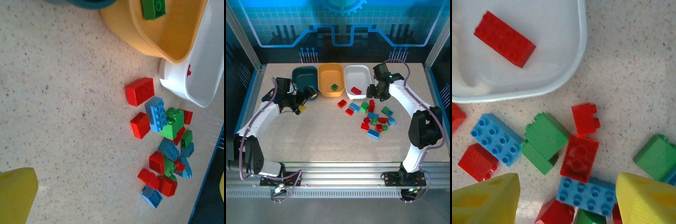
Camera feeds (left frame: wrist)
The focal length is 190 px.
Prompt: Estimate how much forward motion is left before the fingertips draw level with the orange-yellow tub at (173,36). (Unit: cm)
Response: approx. 26.7 cm

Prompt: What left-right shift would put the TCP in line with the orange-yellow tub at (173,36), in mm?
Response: right by 75 mm

